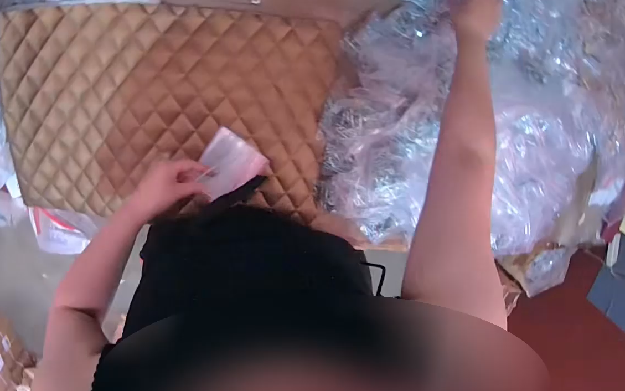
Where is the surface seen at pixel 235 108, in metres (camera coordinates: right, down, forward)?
(-0.134, -0.152, 0.574)

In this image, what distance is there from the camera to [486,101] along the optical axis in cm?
41.0

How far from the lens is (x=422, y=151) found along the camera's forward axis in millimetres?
568

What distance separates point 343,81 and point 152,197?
0.384 m

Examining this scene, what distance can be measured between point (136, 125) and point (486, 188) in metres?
0.562

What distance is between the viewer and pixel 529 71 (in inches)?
22.01

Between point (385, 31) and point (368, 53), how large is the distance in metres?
0.055

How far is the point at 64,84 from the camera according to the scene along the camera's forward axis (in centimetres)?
45.9

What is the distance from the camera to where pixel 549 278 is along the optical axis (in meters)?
1.249

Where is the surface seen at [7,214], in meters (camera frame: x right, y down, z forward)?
(-0.954, 0.102, 0.760)

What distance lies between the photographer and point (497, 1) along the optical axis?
464mm

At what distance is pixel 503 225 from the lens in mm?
740

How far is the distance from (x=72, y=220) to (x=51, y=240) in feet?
0.679

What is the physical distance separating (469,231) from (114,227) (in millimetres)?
442

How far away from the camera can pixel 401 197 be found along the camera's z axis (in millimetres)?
626

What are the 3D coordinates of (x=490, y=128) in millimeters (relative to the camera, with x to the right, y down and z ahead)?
(231, -77, 390)

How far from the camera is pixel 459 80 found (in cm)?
42.5
